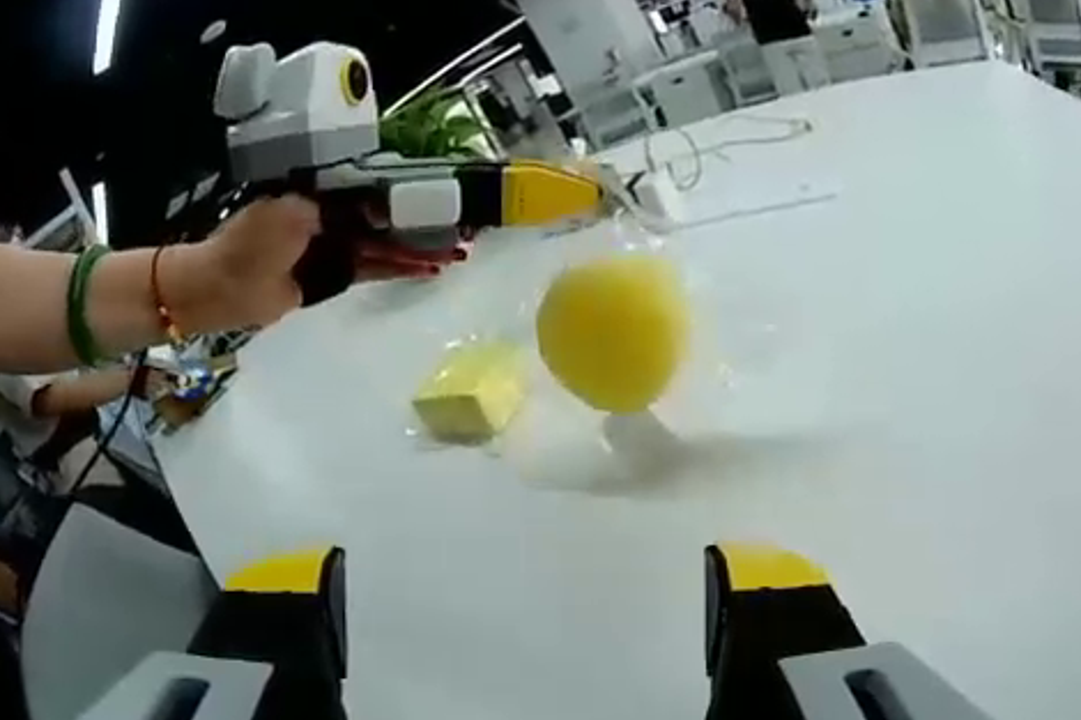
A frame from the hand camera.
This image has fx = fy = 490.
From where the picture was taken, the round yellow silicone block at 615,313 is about 23.7 cm away.
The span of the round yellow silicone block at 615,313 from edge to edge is 7.8 cm.
